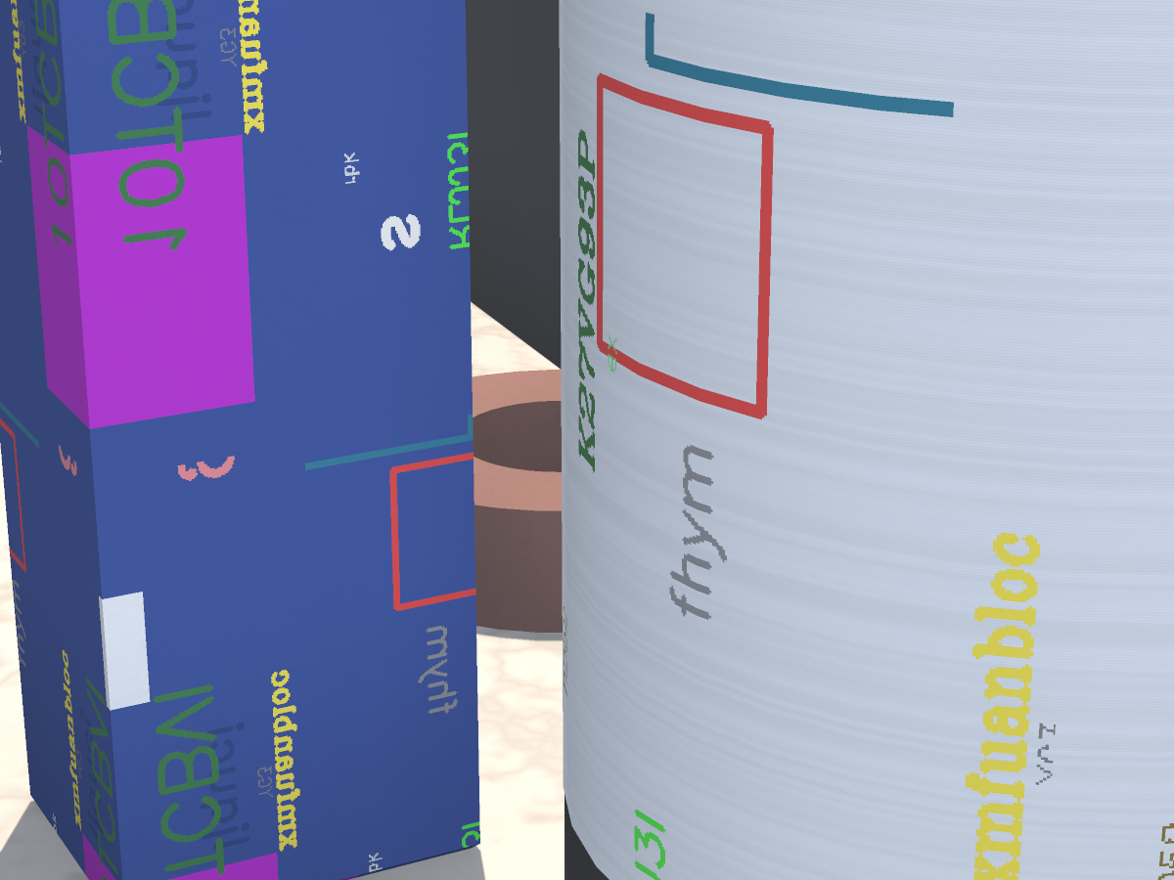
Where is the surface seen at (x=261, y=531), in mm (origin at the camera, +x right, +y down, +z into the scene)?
(-36, 10, 285)

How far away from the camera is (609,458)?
213mm

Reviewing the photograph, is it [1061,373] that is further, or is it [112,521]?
[112,521]

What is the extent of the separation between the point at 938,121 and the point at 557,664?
191mm

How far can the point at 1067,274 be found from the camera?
0.182 meters

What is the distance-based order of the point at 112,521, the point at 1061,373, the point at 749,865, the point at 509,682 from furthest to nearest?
the point at 509,682
the point at 112,521
the point at 749,865
the point at 1061,373

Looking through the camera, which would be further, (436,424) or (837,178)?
(436,424)

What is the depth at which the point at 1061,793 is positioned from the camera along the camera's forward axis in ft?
0.641

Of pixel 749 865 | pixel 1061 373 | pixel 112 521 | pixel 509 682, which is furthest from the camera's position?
pixel 509 682

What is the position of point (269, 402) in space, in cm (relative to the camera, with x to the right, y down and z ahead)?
(-3.5, -0.4, 28.0)

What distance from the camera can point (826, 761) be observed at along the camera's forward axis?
20.1 cm

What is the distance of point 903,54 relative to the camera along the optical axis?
180 millimetres

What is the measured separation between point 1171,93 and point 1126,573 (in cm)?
3.6

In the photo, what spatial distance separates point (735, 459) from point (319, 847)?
120mm

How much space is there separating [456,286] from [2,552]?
0.464 feet

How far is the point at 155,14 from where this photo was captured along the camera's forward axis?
0.856ft

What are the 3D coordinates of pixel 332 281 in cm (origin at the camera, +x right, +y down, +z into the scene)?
(-2.8, -1.7, 27.9)

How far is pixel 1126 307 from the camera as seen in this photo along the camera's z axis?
7.16 inches

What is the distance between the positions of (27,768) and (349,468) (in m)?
0.075

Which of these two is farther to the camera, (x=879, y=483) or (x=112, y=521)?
(x=112, y=521)

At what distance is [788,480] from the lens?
0.196m

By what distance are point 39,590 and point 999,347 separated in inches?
6.01

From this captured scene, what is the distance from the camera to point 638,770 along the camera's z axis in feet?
0.714
